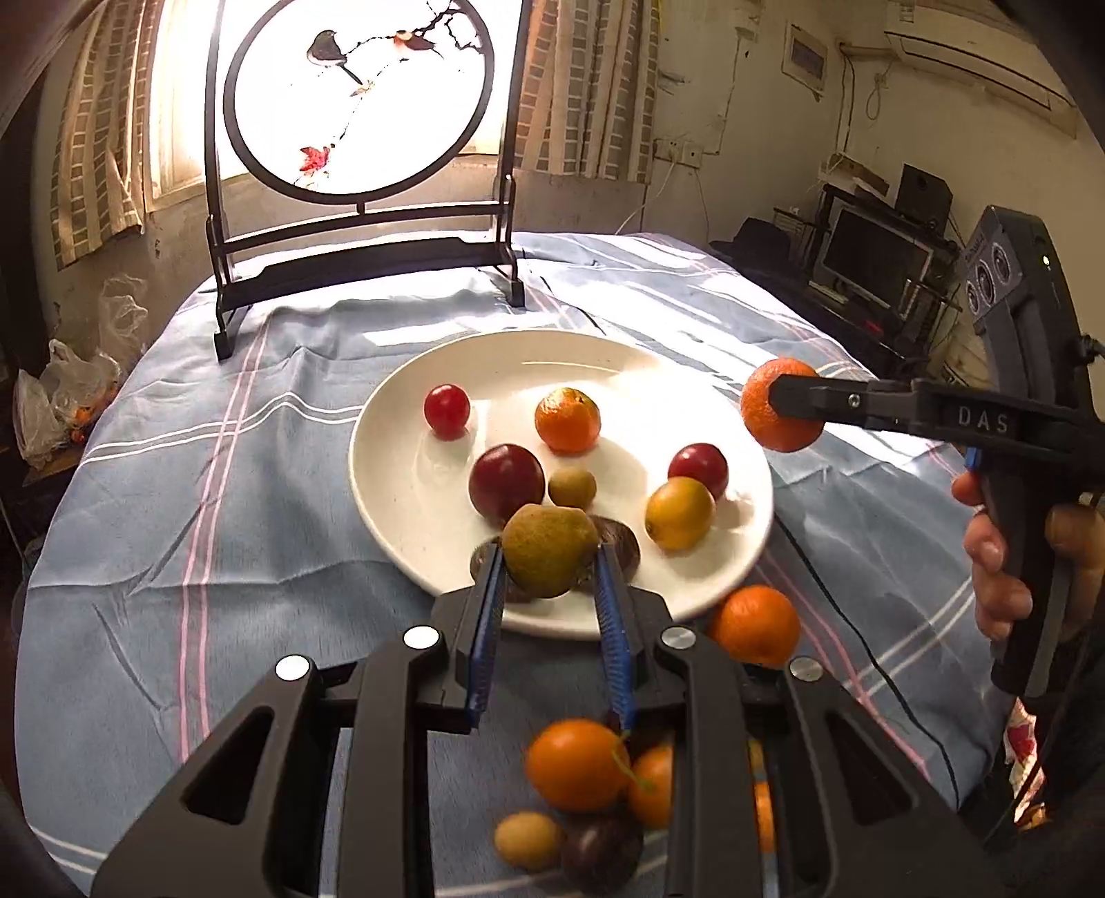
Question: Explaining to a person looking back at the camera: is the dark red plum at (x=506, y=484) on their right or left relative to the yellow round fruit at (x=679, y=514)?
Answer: Right.

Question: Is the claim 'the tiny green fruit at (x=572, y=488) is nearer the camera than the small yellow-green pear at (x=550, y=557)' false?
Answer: Yes.

